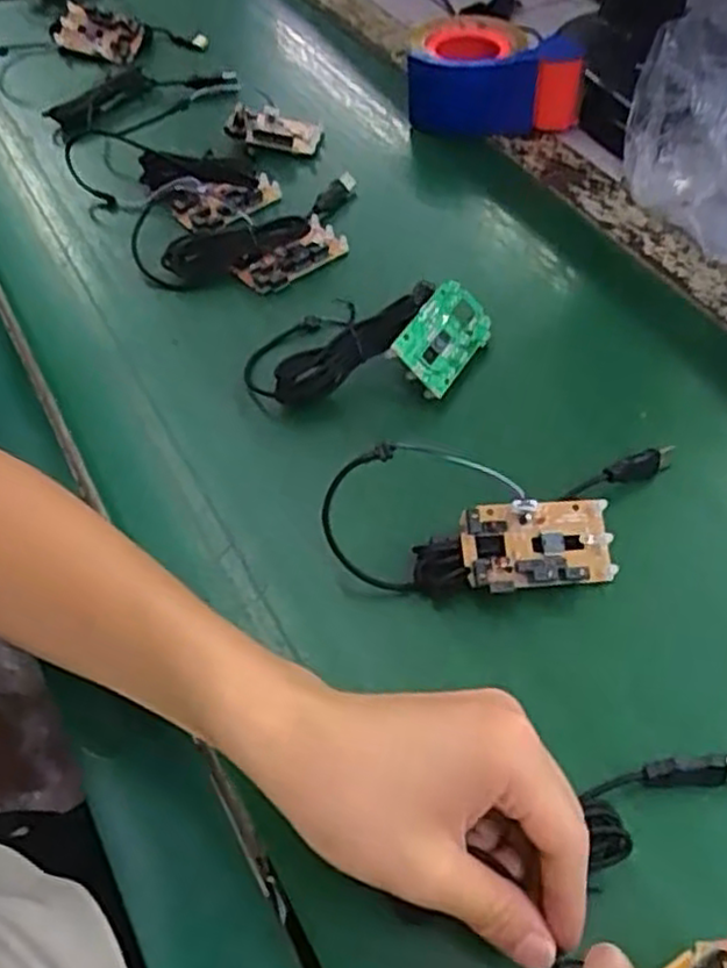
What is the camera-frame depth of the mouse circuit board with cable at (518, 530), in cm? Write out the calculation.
Edge pixels: (341, 467), (659, 473)
True size across the line of sight ≈ 16.8 cm
Size in the image = √((659 - 341)² + (473 - 467)²) = 318 px
Focal length ≈ 810 px
Depth = focal length · true size / size in the image = 810 · 16.8 / 318 = 42.8 cm
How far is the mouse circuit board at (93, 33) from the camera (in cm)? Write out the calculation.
Edge pixels: (52, 24), (143, 49)
True size across the line of sight ≈ 9.3 cm
Size in the image = √((143 - 52)² + (49 - 24)²) = 94 px
Depth = focal length · true size / size in the image = 810 · 9.3 / 94 = 80.1 cm
